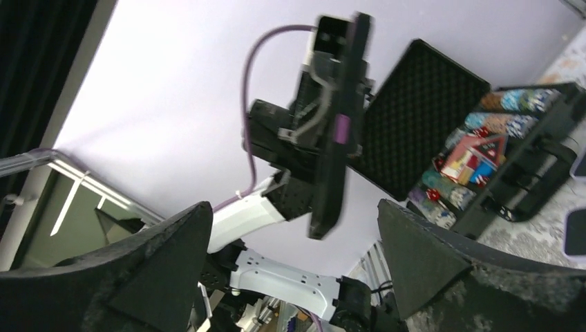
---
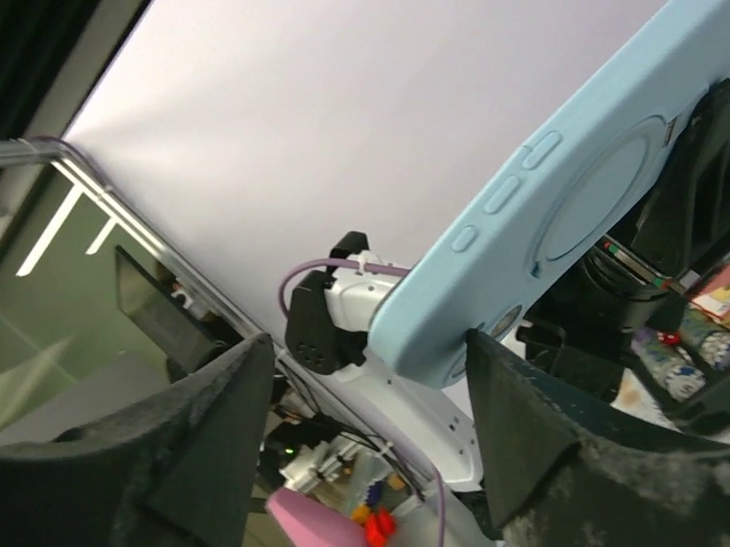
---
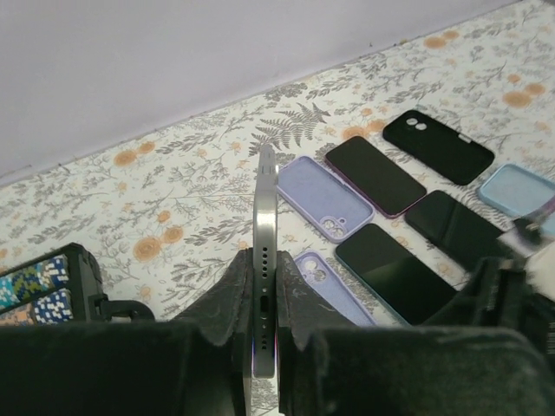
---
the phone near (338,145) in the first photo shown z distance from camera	160 mm
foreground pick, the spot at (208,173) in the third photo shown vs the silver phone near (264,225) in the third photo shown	the silver phone near (264,225) in the third photo shown
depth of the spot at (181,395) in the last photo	33 mm
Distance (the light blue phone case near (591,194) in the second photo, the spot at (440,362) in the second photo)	63 mm
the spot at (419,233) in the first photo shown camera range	99 mm
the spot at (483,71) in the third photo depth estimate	643 mm
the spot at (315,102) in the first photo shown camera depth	276 mm
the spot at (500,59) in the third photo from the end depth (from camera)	704 mm
